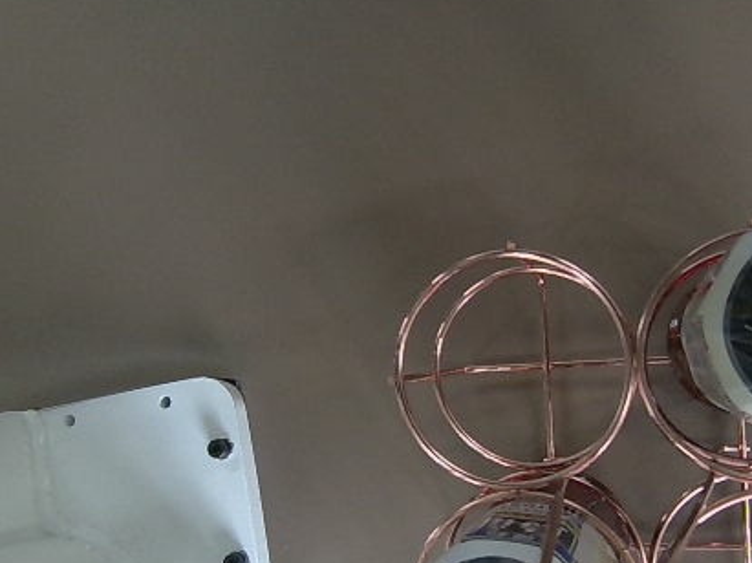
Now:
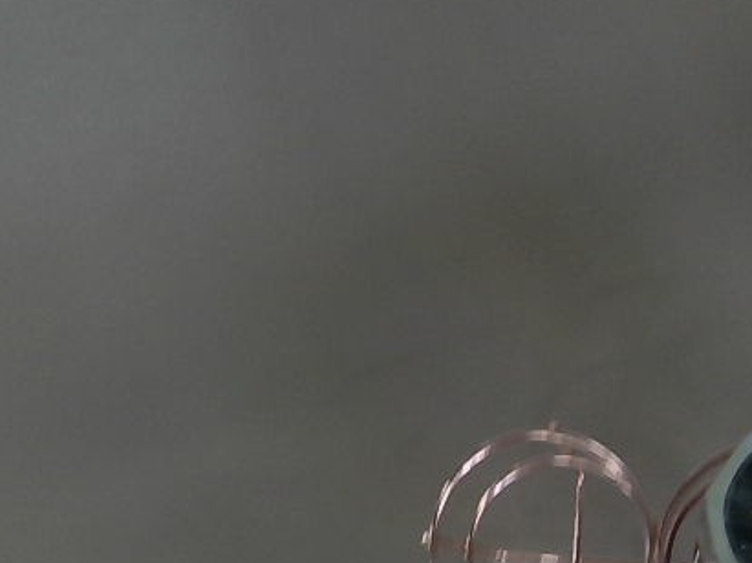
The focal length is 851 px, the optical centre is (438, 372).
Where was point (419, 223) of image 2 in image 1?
out of view
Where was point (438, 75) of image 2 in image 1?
out of view
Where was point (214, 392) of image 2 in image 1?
[281, 57]
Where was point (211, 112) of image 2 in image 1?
out of view
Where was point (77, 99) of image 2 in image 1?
out of view
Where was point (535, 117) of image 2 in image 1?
out of view
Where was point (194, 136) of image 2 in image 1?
out of view
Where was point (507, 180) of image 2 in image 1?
out of view
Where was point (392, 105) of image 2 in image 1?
out of view
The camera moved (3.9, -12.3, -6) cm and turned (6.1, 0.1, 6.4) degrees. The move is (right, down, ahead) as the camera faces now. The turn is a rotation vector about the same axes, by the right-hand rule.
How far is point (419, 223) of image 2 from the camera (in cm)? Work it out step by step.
Match in image 1: out of view, so can't triangulate
Depth by eye ≈ 51.4 cm
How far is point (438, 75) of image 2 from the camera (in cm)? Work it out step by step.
Match in image 1: out of view, so can't triangulate
Depth by eye ≈ 52.6 cm
